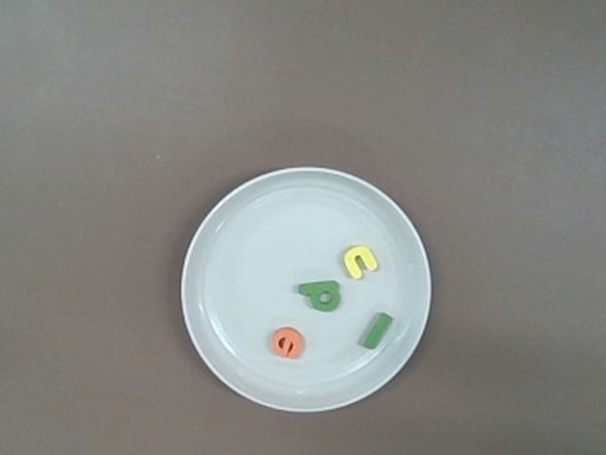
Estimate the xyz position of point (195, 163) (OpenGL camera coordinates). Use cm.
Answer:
(-8.8, 5.1, -52.8)

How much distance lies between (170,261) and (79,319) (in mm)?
94

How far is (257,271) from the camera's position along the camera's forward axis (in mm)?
531

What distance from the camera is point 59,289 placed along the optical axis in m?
0.534

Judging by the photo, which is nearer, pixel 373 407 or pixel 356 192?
pixel 356 192

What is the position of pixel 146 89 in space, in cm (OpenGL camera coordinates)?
(-12.5, 11.0, -52.1)

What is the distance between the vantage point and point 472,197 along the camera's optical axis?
0.538m

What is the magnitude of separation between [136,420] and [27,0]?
0.357 m

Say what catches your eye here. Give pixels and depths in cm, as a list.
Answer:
- beige plate (235, 334): 53.5 cm

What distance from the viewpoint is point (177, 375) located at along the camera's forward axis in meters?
0.545

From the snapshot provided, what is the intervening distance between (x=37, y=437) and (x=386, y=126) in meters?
0.401

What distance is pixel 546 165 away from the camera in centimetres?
53.8

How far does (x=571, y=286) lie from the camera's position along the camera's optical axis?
54.8 centimetres

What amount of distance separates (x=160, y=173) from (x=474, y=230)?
10.22 inches

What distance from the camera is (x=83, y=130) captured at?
20.54 inches

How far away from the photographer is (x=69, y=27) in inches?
20.24

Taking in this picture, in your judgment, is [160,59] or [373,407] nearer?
[160,59]
